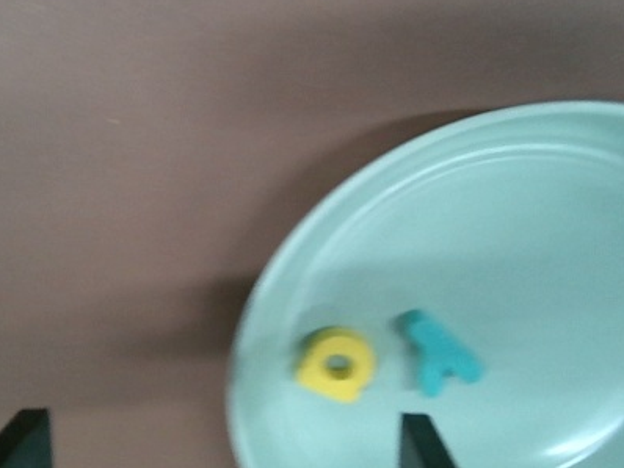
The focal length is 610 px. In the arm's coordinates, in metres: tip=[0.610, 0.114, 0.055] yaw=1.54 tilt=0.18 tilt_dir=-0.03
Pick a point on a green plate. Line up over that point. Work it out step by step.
Green plate: at (580, 266)
Going straight down, the gripper lands at: (235, 361)
Gap right in the image ~ 0.119 m
Gap up in the image ~ 0.023 m
Image right, in the arm's axes = (cos(yaw), sin(yaw)) = (cos(1.54), sin(1.54)) = (0.031, 1.000)
Image up, in the arm's axes = (-sin(yaw), cos(yaw)) = (-1.000, 0.031)
Move = gap right * image right + gap up * image up = 0.119 * (0.031, 1.000) + 0.023 * (-1.000, 0.031) = (-0.019, 0.120) m
Goal = tip + move = (0.610, 0.114) + (-0.019, 0.120) = (0.591, 0.234) m
Length of the move = sqrt((-0.019)**2 + 0.120**2) = 0.121 m
Lined up to begin with (within 0.02 m)? 0.121 >= 0.02, so no
